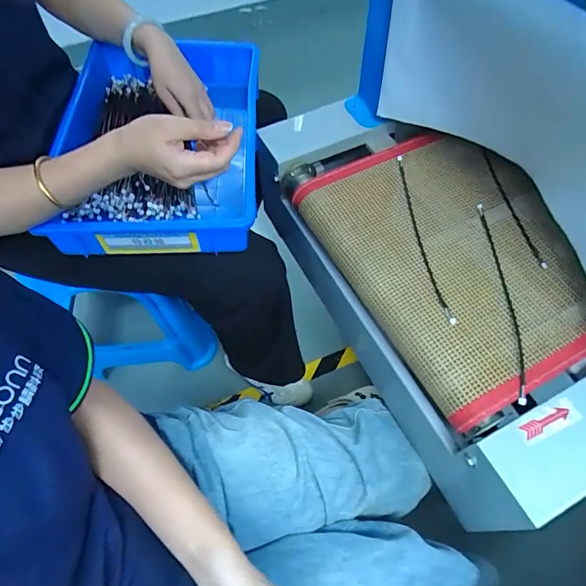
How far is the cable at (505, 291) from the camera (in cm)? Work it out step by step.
Endpoints: (482, 202), (524, 404)
Physical span ≈ 25.6 cm
Span in pixels = √((524 - 482)² + (404 - 202)²) = 206 px
Focal length ≈ 420 px
Distance from the camera = focal length · physical span / span in pixels = 420 · 25.6 / 206 = 52.2 cm
